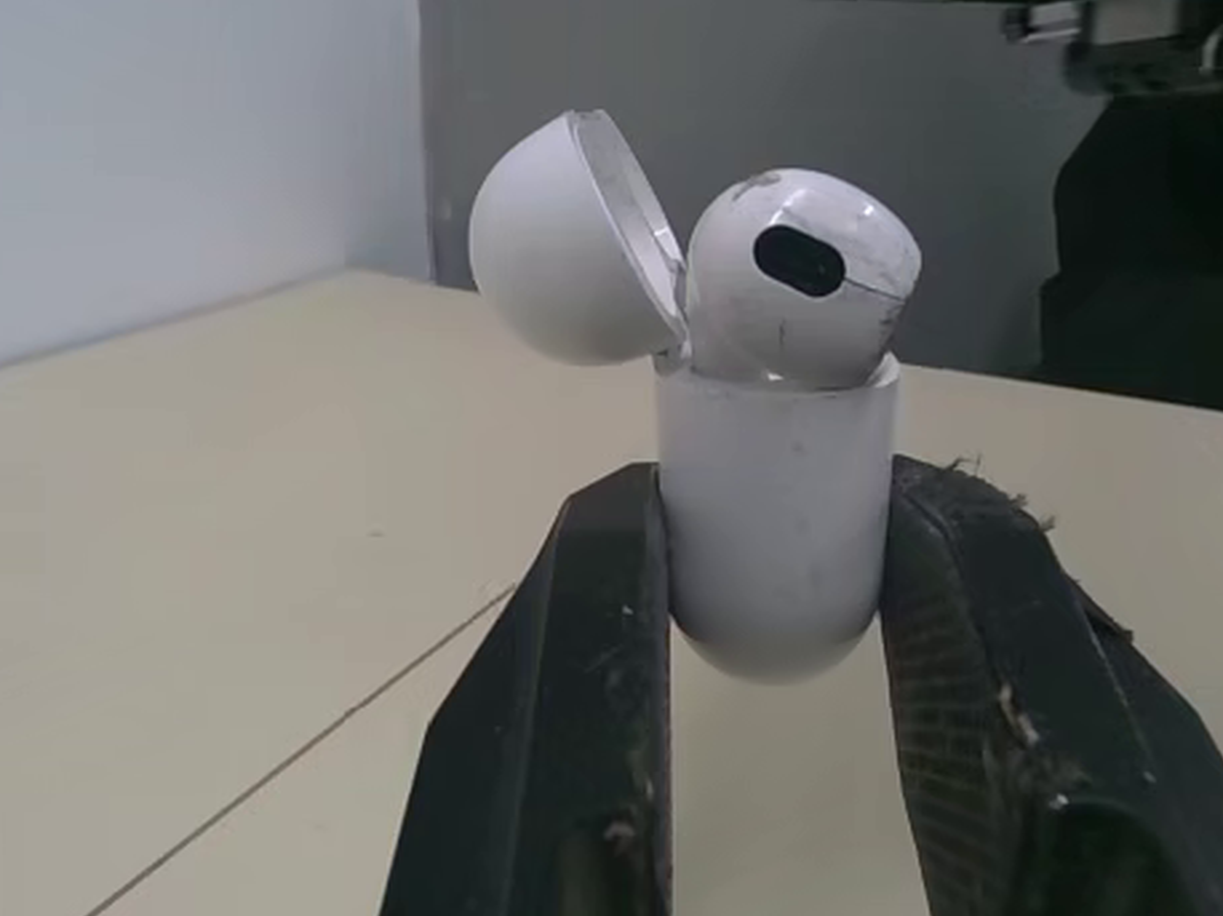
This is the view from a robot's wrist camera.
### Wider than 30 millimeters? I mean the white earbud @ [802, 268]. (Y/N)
N

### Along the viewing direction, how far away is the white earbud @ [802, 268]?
2.9 inches

